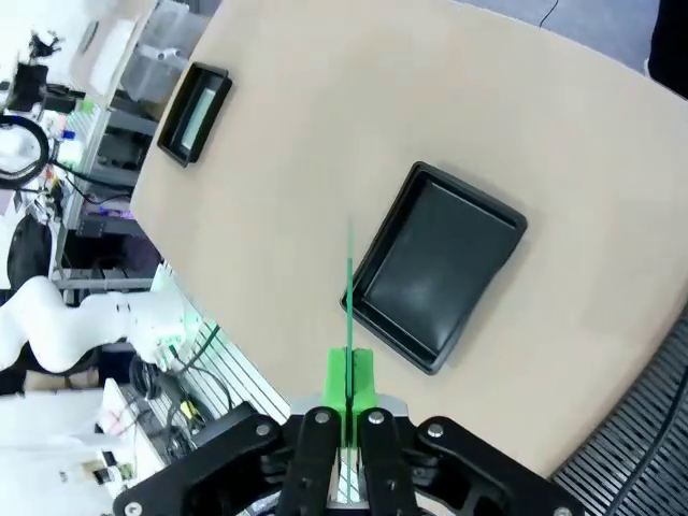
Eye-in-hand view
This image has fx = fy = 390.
How far does the surface at (55, 74) lie from the point of view of this shot? Roughly is fine. Reply in plain English.
Answer:
2.1 meters, roughly.
I'm trying to tell which is farther from the camera, the surface at (125, 281) or the surface at (499, 142). Reply in plain English.
Answer:
the surface at (125, 281)
From the camera's point of view, is the surface at (219, 143) or the surface at (504, 149) farther away? Reply in plain English.
Answer:
Farther: the surface at (219, 143)
